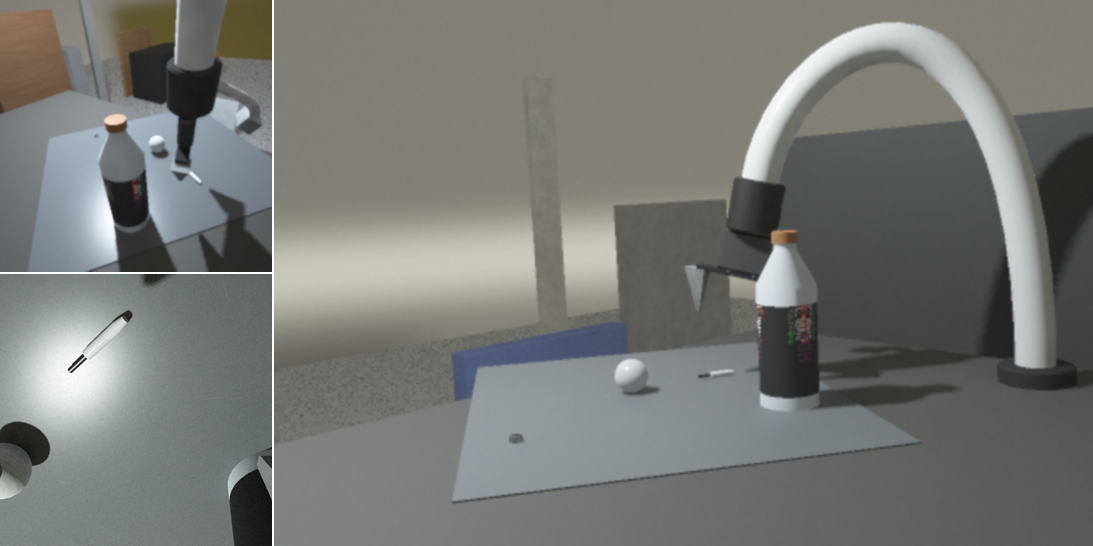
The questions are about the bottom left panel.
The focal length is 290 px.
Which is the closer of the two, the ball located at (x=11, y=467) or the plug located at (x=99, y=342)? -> The plug.
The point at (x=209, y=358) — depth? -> That's 0.172 m.
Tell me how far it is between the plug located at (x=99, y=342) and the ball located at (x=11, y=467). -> About 0.115 m.
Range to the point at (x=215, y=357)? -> It's about 0.171 m away.
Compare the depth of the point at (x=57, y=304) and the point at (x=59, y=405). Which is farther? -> The point at (x=59, y=405), by depth.
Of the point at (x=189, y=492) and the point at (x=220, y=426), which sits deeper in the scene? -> The point at (x=189, y=492).
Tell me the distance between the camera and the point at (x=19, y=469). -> Looks like 0.216 m.
